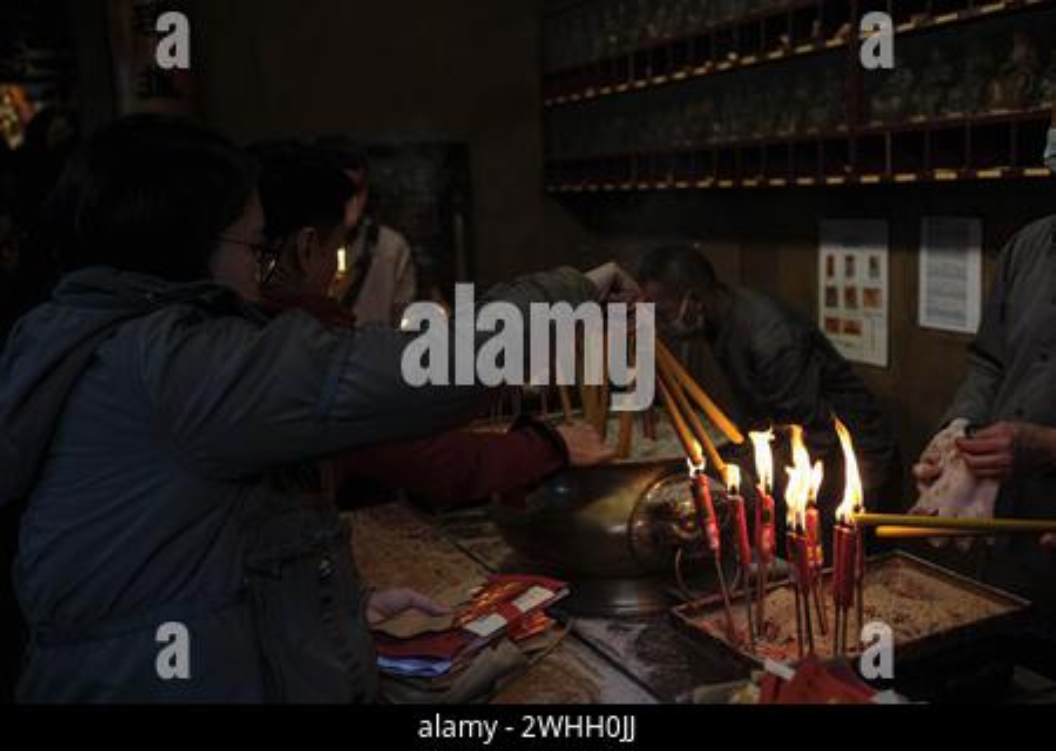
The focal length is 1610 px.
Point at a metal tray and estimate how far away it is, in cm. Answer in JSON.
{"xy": [906, 646], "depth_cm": 228.2}
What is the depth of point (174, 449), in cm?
206.5
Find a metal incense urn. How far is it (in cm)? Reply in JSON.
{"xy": [611, 533], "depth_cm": 255.5}
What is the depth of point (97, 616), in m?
2.104
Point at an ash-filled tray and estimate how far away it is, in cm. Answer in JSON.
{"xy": [888, 599], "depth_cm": 252.9}
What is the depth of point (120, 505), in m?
2.084
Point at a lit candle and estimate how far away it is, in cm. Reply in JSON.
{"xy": [848, 545], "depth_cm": 228.8}
